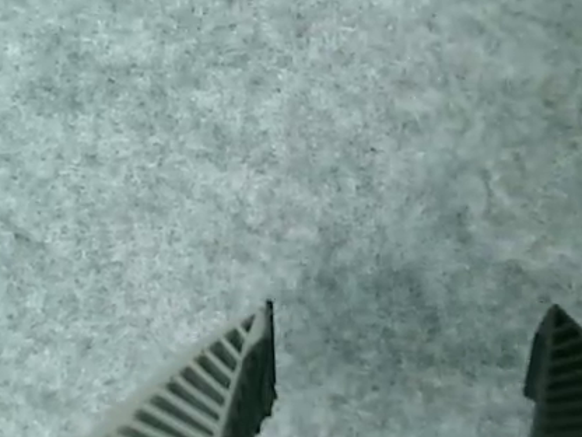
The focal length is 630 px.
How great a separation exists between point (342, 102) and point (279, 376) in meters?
0.065

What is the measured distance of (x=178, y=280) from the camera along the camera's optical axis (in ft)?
0.490

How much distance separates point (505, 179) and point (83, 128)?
0.099 m

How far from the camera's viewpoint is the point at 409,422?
0.470ft

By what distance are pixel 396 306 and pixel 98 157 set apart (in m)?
0.077

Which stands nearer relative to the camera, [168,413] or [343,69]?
[168,413]

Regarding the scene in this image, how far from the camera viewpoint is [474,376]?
0.142 m

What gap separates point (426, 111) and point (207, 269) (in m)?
0.063

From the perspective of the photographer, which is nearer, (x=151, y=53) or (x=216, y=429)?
(x=216, y=429)

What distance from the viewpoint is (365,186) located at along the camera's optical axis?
0.479 ft

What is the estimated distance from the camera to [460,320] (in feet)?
0.469

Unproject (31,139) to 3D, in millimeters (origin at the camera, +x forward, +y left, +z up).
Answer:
(154, 60, 18)

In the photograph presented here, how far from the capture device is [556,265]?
142mm

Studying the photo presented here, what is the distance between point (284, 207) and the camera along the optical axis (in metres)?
0.148

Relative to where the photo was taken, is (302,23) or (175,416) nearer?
(175,416)

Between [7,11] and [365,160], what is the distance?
0.090 metres

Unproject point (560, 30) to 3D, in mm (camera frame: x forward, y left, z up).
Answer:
(145, -62, 44)

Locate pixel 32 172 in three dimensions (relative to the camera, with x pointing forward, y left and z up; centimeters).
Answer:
(15.3, 6.0, 1.0)

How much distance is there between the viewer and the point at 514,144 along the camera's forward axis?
0.144 meters

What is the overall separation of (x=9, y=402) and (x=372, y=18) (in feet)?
0.403

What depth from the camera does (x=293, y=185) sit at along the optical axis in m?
0.148
